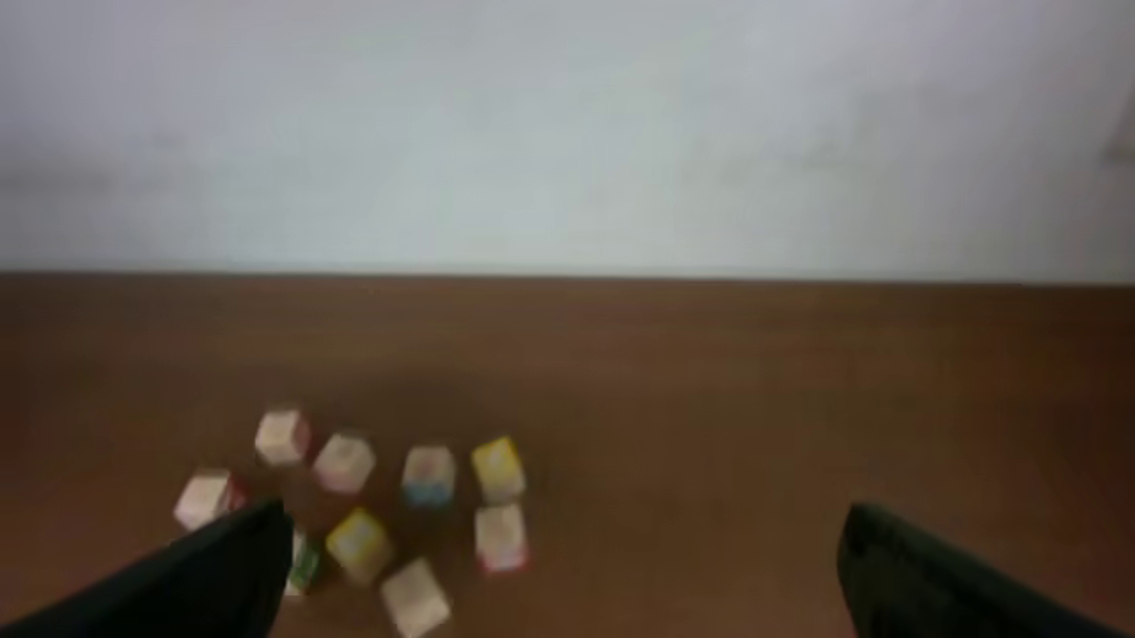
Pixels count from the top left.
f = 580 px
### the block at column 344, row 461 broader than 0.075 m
no

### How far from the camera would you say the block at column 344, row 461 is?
17.3 in

